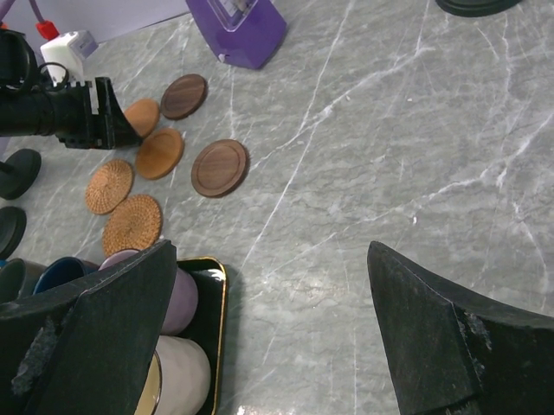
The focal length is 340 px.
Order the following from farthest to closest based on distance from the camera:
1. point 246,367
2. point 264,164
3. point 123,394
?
1. point 264,164
2. point 246,367
3. point 123,394

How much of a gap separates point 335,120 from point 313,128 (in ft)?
0.096

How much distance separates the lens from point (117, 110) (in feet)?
1.632

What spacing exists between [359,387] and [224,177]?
0.296 metres

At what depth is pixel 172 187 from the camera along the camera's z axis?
500 millimetres

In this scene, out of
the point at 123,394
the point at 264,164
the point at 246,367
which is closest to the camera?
the point at 123,394

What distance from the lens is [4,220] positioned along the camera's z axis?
0.611m

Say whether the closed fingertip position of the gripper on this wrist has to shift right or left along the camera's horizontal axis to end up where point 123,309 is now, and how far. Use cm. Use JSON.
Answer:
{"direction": "left", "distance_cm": 4.2}

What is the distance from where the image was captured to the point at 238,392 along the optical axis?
1.157ft

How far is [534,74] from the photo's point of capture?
0.359m

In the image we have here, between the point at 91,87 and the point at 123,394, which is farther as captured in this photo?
the point at 91,87

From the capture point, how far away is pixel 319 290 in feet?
1.183

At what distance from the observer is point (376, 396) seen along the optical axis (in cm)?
30.5

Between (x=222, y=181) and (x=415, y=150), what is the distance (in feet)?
0.803

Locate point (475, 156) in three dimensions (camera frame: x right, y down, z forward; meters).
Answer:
(0.200, -0.052, 0.351)

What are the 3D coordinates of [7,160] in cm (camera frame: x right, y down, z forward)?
(-56.2, -9.3, 68.2)

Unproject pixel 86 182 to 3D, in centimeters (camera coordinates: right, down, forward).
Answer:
(-34.4, -4.1, 58.5)

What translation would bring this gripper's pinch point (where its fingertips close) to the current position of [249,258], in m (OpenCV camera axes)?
(-0.036, 0.045, 0.258)

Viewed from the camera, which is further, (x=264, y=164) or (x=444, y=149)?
(x=264, y=164)

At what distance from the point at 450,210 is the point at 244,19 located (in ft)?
1.219

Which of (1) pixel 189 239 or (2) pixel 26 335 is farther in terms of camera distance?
(1) pixel 189 239

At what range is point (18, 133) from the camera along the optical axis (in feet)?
1.328

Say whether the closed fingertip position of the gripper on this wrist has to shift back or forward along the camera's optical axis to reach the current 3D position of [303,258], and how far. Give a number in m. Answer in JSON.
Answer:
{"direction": "forward", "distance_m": 0.231}

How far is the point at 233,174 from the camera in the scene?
17.98 inches

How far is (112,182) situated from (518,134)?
1.835 ft

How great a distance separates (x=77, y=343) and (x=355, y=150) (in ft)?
1.213

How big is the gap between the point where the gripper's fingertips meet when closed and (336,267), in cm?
22.7
